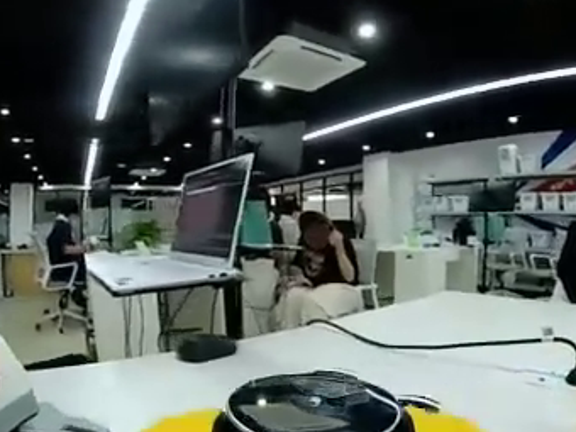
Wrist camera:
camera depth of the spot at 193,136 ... 5.3 m
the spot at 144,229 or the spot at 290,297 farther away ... the spot at 144,229
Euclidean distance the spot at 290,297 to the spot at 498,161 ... 4.3 m
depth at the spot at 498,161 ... 4.6 m
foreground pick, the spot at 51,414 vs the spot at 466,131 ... the spot at 51,414
